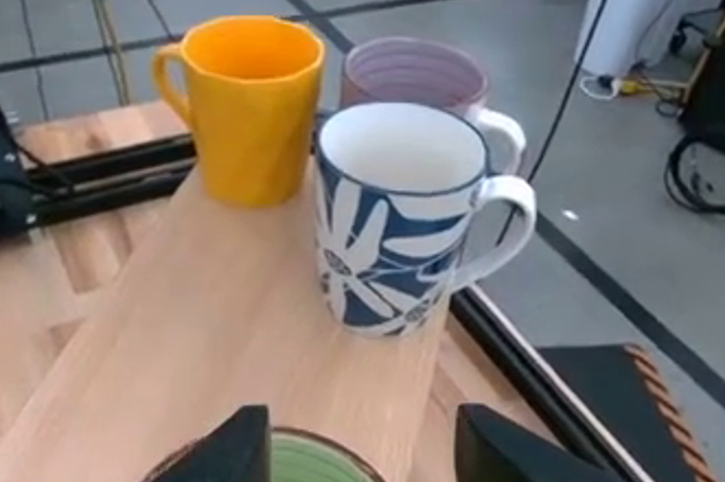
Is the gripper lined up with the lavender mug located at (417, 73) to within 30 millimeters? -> No.
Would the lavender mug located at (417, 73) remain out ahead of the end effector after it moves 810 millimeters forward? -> No.
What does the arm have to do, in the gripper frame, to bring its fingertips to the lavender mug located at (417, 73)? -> Right: 58 millimeters, then up: 38 millimeters, then forward: 353 millimeters.
